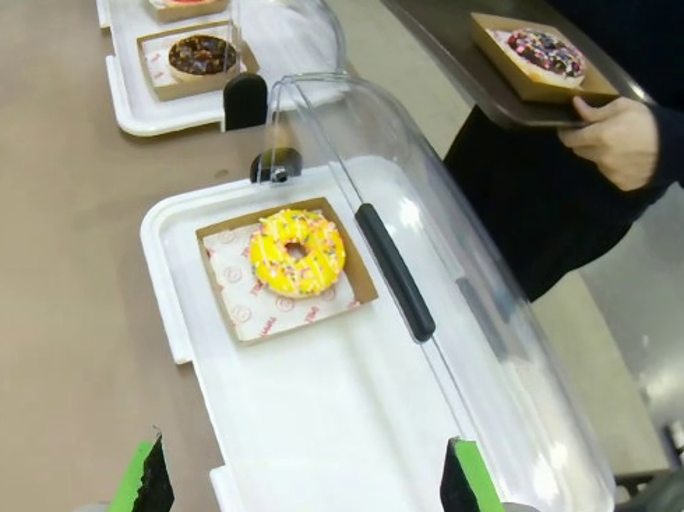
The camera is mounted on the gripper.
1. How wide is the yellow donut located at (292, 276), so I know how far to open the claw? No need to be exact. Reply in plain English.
It's about 91 millimeters across.
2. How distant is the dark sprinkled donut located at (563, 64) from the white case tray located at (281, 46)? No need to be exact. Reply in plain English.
Close to 422 millimeters.
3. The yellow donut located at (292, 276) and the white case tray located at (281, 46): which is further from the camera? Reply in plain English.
The white case tray, it's more distant.
